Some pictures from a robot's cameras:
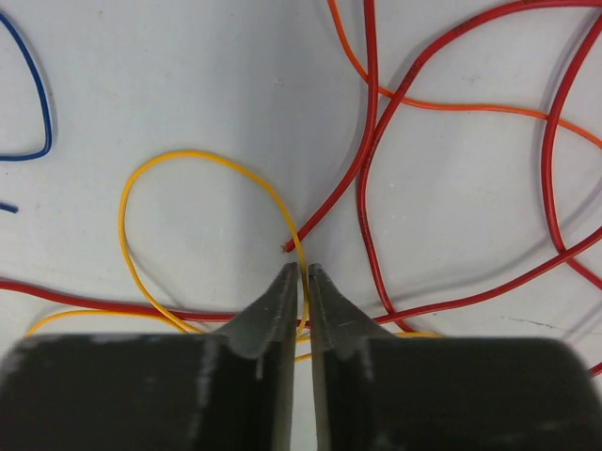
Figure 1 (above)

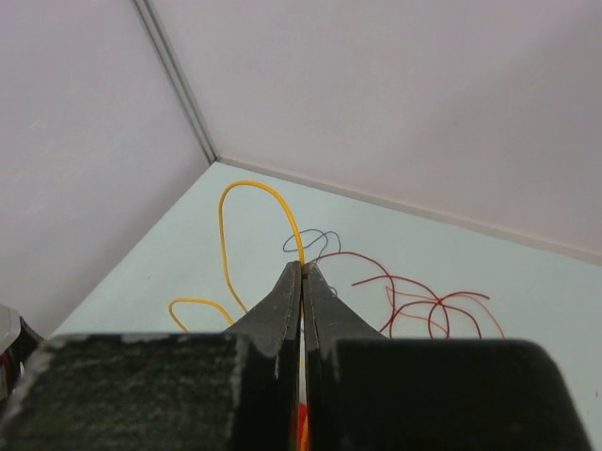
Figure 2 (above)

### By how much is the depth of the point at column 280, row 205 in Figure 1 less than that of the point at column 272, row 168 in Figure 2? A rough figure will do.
33 in

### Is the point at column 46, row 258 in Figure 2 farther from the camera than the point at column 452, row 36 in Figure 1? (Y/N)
Y

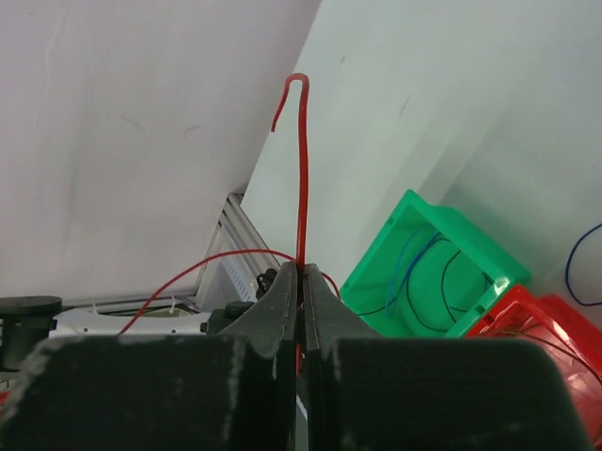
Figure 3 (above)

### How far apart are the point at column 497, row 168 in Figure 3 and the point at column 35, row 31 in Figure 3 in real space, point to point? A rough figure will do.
approx. 22 in

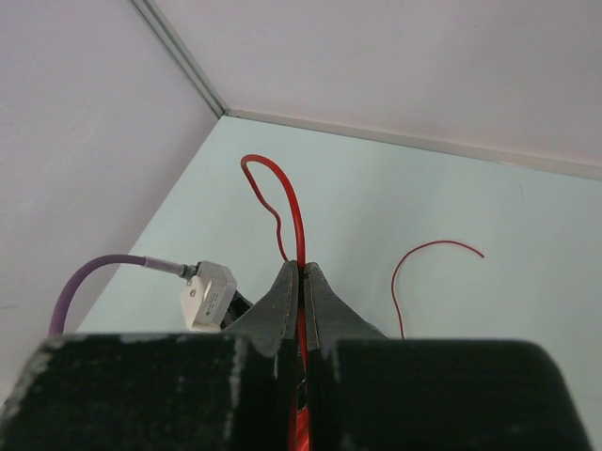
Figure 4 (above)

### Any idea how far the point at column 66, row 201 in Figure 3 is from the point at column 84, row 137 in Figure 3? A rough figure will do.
approx. 5 in

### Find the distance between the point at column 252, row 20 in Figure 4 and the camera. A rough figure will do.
approx. 24 in

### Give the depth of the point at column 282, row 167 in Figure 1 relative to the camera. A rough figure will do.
approx. 5 in

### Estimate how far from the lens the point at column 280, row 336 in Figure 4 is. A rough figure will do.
approx. 3 in

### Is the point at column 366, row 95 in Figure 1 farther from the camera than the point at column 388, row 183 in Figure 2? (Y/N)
N

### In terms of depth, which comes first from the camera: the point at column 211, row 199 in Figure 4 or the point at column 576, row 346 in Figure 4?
the point at column 576, row 346 in Figure 4

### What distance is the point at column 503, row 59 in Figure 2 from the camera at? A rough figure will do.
approx. 20 in

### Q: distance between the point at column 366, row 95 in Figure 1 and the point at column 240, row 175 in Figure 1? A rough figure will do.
approx. 2 in

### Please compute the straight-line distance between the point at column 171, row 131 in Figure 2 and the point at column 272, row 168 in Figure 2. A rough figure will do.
approx. 11 in

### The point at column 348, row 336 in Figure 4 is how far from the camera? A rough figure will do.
approx. 3 in

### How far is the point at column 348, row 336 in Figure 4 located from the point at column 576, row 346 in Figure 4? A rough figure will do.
approx. 20 in

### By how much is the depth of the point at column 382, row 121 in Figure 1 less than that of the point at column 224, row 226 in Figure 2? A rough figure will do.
30 in

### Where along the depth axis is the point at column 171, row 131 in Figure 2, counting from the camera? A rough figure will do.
approx. 37 in

